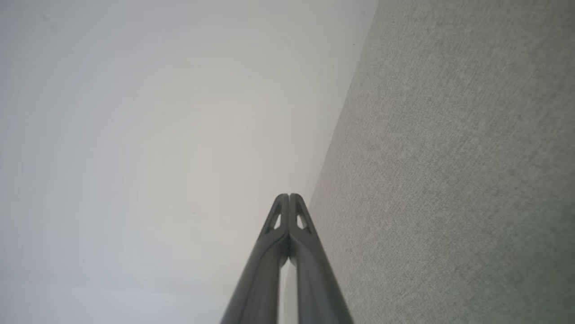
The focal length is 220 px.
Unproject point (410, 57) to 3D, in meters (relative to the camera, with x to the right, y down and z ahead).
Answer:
(0.116, -0.097, 0.204)

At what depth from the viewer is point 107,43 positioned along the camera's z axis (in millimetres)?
464

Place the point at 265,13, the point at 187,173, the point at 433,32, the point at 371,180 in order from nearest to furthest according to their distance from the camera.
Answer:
the point at 433,32
the point at 371,180
the point at 265,13
the point at 187,173

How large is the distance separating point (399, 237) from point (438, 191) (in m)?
0.055

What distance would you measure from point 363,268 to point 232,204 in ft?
1.754

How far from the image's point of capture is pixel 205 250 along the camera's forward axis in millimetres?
781

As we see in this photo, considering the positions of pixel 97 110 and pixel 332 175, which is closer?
pixel 332 175

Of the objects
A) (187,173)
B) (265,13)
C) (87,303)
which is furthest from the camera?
(87,303)

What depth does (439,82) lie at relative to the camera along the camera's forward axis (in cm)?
16.5

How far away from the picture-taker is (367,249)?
22.8cm

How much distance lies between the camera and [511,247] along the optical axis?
10.7 centimetres

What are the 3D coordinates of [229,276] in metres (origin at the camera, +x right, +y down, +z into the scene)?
(-0.221, 0.455, 0.865)

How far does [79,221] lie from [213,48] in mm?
670

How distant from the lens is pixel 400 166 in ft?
0.639

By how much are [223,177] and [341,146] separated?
41.8cm

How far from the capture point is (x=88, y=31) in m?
0.449

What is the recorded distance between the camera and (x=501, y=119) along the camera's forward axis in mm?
118

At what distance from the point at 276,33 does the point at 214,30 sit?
0.138 meters

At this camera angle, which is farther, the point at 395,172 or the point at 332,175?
the point at 332,175

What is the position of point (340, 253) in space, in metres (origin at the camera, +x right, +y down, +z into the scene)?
(0.071, 0.121, 0.288)

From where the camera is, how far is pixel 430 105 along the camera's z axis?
0.563 feet

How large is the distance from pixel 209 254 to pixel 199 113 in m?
0.513

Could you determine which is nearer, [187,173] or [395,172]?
[395,172]
